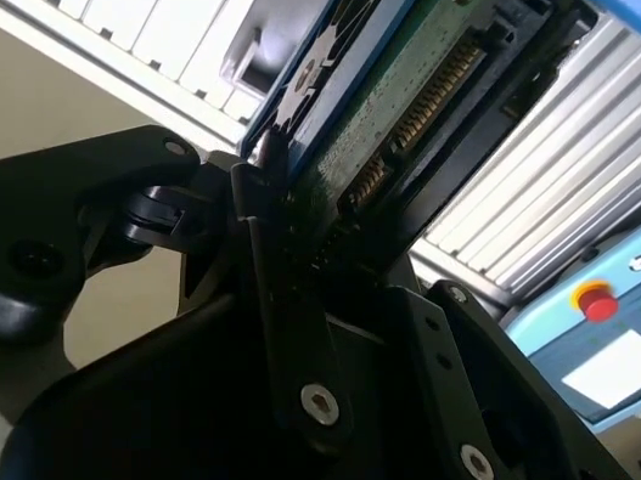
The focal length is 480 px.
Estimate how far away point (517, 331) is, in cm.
45.6
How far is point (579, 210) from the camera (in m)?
0.432
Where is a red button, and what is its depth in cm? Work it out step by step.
Position in the image: (599, 305)
Edge pixels: (588, 291), (609, 318)
Span in the image = sqrt((609 - 588)**2 + (318 - 291)**2) = 34 px
Physical span ~ 2.8 cm
Depth = focal length * physical span / span in the image = 480 * 2.8 / 34 = 39.5 cm
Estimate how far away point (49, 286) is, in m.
0.067
